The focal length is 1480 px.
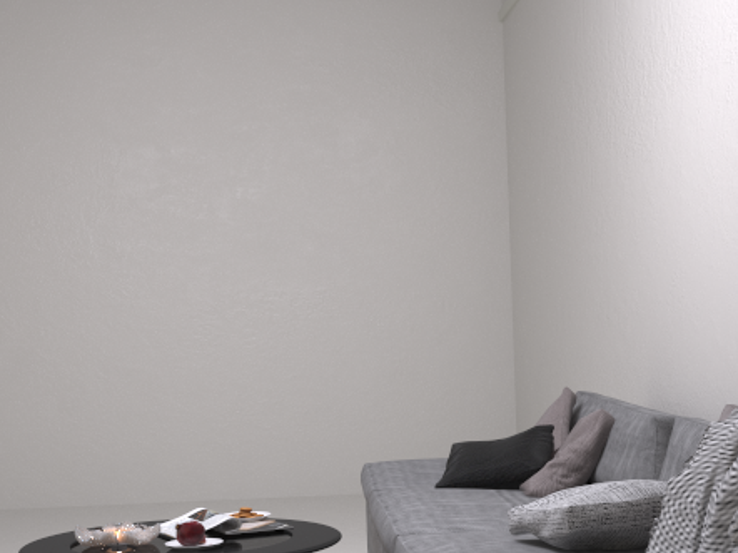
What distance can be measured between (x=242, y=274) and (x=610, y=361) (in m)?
3.19

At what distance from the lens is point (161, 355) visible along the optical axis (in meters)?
9.12

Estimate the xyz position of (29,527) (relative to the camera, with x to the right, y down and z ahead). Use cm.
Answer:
(-188, 139, 817)

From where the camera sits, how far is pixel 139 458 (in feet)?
29.8

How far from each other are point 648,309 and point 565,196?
170 cm

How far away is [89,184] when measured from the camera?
29.9 feet

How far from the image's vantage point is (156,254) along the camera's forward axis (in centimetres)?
913

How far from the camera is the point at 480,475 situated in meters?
5.23

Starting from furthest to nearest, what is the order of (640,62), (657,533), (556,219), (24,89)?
(24,89)
(556,219)
(640,62)
(657,533)

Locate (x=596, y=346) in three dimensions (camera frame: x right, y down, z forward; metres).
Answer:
(1.06, 0.33, 6.86)

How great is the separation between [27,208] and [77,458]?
156 centimetres

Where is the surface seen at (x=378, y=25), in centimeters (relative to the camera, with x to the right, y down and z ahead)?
(6, -156, 927)

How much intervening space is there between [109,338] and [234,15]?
2.13 meters

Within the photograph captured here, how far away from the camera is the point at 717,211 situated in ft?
16.3

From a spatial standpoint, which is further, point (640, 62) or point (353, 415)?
point (353, 415)

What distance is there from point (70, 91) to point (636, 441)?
18.0 ft

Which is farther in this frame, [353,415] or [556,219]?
[353,415]

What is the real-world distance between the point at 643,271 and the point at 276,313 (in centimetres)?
363

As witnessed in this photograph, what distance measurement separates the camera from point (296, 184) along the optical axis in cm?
921

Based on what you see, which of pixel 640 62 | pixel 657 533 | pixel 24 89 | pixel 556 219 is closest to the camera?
pixel 657 533

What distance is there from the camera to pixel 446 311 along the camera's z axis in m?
9.23

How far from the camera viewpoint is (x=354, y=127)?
9.23 metres
